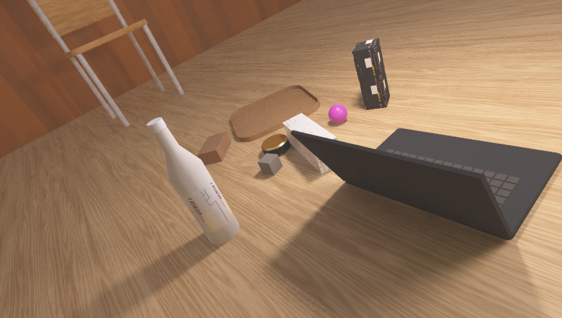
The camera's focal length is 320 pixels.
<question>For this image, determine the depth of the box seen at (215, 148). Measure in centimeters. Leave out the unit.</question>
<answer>102.4</answer>
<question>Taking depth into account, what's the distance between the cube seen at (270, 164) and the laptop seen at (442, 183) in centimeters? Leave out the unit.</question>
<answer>48.9</answer>
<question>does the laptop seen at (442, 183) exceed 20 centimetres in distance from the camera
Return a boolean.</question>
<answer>true</answer>
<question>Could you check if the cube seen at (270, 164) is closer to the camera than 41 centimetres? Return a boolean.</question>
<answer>false</answer>
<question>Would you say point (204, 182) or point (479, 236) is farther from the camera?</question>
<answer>point (204, 182)</answer>
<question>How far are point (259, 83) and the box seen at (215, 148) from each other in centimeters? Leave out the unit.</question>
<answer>68.7</answer>
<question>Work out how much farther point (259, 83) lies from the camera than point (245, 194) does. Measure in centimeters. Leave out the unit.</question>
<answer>77.3</answer>
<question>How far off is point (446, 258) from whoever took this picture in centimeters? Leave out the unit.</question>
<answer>49.3</answer>
